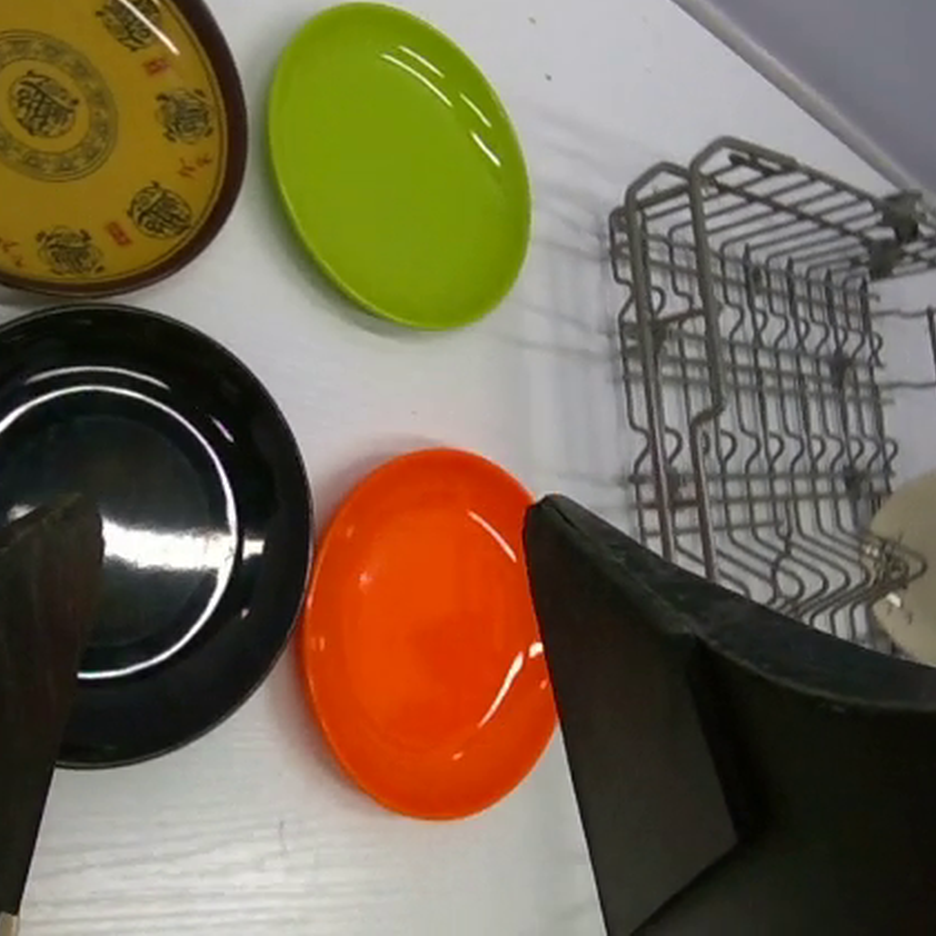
Prompt: How much do the fingers need to go left or right to get in line with the orange plate @ (430, 639), in centimetres? Roughly is fine. Count right as positive.
Response: +4

Prompt: teleop check: sideways distance from claw to the black plate @ (145, 452), in centimetres? Roughly is fine. Count right as positive.
Response: -6

Prompt: Teleop check — nudging the hand 5 cm forward, would it still be short of the black plate @ (145, 452)?
Response: Yep.

